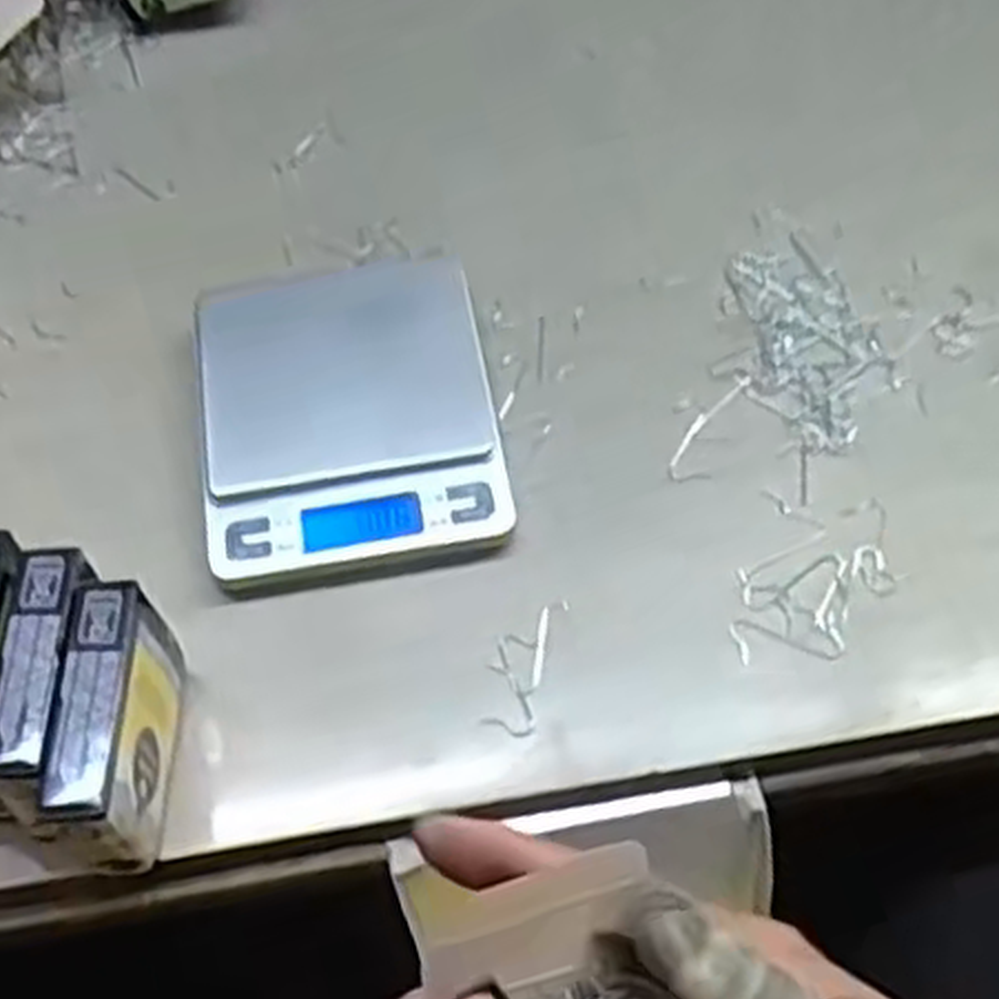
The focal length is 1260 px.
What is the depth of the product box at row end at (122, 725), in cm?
37.6
